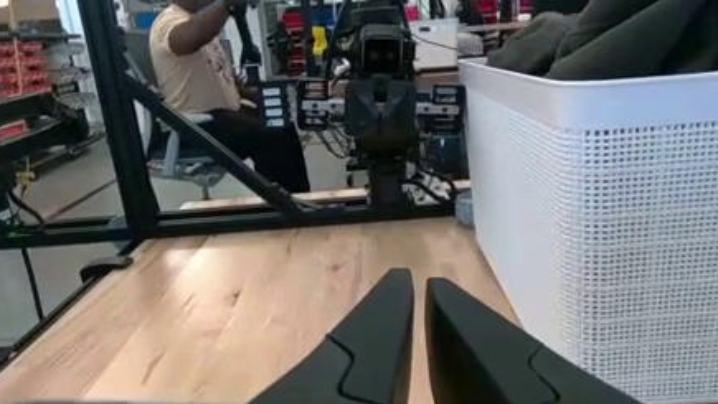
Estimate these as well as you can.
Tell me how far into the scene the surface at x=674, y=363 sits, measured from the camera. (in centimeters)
33cm

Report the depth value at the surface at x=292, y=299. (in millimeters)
551mm

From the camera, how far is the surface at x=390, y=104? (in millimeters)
589mm

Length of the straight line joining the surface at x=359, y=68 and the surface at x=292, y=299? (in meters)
0.26m

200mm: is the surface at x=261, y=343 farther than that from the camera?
Yes

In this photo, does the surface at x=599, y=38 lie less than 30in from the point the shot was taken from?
Yes

